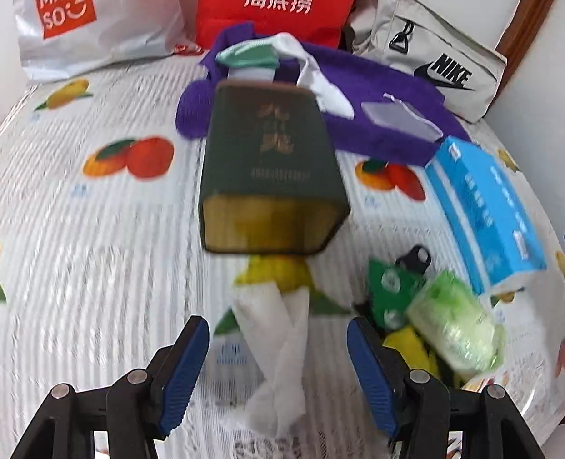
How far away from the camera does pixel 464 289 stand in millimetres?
146

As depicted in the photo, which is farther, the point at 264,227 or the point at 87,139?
the point at 87,139

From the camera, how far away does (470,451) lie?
48 mm

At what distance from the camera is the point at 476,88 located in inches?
15.17

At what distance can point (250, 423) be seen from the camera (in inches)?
4.85

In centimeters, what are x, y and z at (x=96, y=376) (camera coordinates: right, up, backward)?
(-10.6, -8.1, -11.6)

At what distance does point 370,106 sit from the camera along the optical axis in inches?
12.37

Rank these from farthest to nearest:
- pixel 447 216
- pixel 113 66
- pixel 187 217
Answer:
pixel 113 66 > pixel 447 216 > pixel 187 217

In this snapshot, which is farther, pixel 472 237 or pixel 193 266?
pixel 472 237

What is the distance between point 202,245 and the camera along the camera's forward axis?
0.551 ft

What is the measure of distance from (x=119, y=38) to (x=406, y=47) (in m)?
0.417

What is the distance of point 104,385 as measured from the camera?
0.377 feet

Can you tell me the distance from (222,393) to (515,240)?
0.825ft

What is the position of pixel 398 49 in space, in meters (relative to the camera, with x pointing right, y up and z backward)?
(0.186, 0.295, -0.354)

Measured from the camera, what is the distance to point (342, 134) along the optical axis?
247 millimetres

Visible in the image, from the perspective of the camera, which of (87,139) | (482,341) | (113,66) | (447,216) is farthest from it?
(113,66)

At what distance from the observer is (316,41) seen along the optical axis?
36.9cm

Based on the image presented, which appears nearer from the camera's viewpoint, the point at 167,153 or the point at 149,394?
the point at 149,394

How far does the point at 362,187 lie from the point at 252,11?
0.311m

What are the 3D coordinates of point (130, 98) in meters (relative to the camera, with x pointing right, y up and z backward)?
(-0.166, 0.148, -0.252)

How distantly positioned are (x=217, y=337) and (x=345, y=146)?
0.672ft

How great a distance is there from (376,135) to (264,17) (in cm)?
26.1

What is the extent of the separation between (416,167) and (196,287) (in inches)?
10.32
